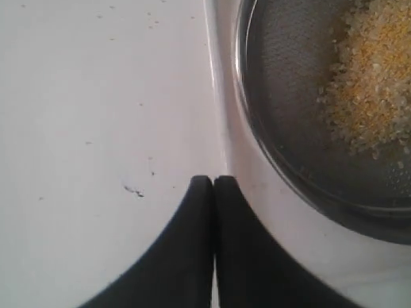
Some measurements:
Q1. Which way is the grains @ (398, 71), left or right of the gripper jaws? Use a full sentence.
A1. With the gripper as reference, the grains @ (398, 71) sits to the right.

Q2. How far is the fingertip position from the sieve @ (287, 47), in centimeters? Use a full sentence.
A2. The straight-line distance between the gripper tips and the sieve @ (287, 47) is 16.0cm.

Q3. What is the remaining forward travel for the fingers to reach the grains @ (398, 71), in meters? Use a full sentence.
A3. Ignoring sideways offset, the grains @ (398, 71) is ahead of the fingertips along the approach axis by 0.129m.

